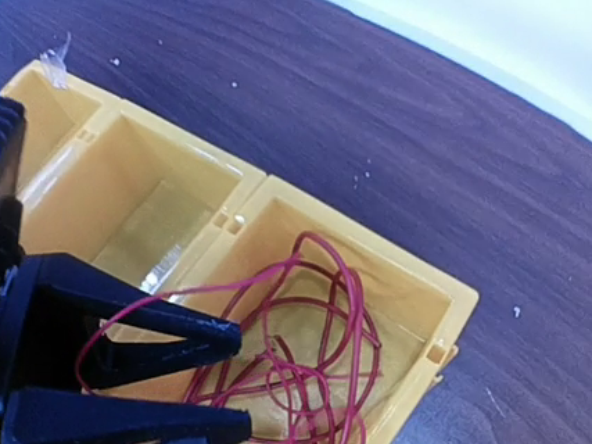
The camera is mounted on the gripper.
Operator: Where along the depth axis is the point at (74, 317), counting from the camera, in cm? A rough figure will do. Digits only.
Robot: 16
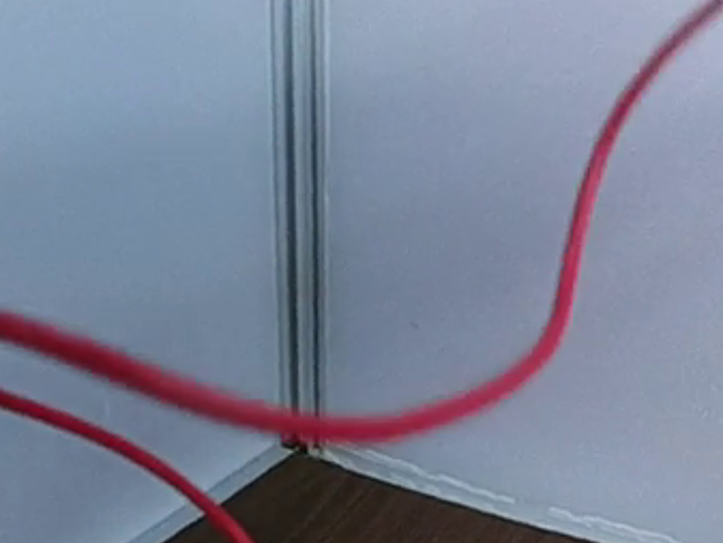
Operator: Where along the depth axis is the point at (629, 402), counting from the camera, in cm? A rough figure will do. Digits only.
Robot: 51
